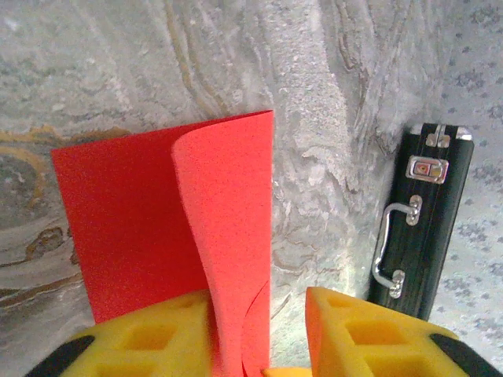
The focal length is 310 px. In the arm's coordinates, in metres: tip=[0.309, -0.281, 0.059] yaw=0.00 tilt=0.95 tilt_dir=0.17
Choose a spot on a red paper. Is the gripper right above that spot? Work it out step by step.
Red paper: pixel (145, 225)
Going straight down, the gripper lands at: (181, 266)
Gap right in the picture ≈ -0.010 m
Gap up in the picture ≈ 0.020 m
Picture right, in the arm's axes = (cos(yaw), sin(yaw)) = (cos(0.00), sin(0.00)) = (1.000, 0.000)
Picture up, in the arm's axes = (-sin(yaw), cos(yaw)) = (0.000, 1.000)
Move = gap right × picture right + gap up × picture up = -0.010 × (1.000, 0.000) + 0.020 × (0.000, 1.000) = (-0.010, 0.020) m
Target = tip + move = (0.309, -0.281) + (-0.010, 0.020) = (0.299, -0.261) m
Length of the move = √((-0.010)² + 0.020²) = 0.022 m
Lined up (within 0.02 m)? 0.022 ≥ 0.02, so no
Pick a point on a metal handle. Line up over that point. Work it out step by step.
Metal handle: pixel (394, 284)
Going straight down, the gripper lands at: (181, 266)
Gap right in the picture ≈ 0.296 m
Gap up in the picture ≈ -0.166 m
Picture right, in the arm's axes = (cos(yaw), sin(yaw)) = (cos(0.00), sin(0.00)) = (1.000, 0.000)
Picture up, in the arm's axes = (-sin(yaw), cos(yaw)) = (0.000, 1.000)
Move = gap right × picture right + gap up × picture up = 0.296 × (1.000, 0.000) + (-0.166) × (0.000, 1.000) = (0.296, -0.166) m
Target = tip + move = (0.309, -0.281) + (0.296, -0.166) = (0.605, -0.447) m
Length of the move = √(0.296² + (-0.166)²) = 0.339 m
Lined up already (within 0.02 m)? 0.339 ≥ 0.02, so no
